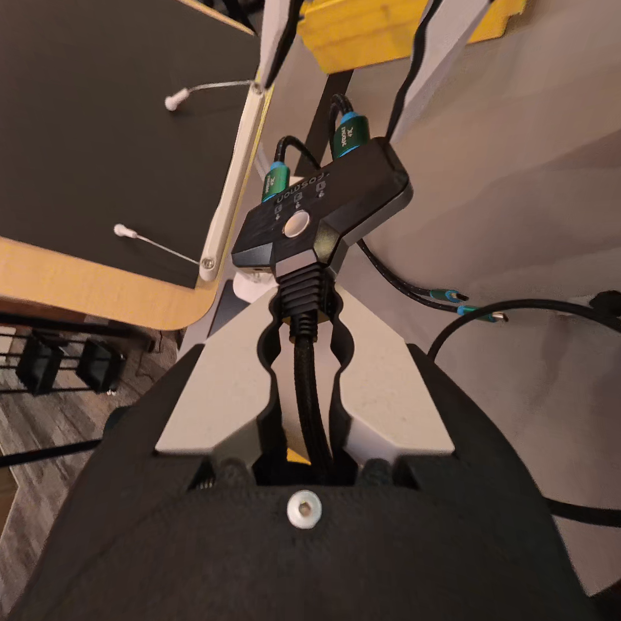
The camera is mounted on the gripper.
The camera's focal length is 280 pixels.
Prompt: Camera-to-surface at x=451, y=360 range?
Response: 31.5 centimetres

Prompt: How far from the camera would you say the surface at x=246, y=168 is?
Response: 30.7 centimetres

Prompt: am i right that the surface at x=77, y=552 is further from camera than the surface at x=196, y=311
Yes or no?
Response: no

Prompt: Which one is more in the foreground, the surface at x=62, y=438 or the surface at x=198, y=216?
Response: the surface at x=198, y=216

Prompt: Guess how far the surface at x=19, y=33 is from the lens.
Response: 26.1 centimetres

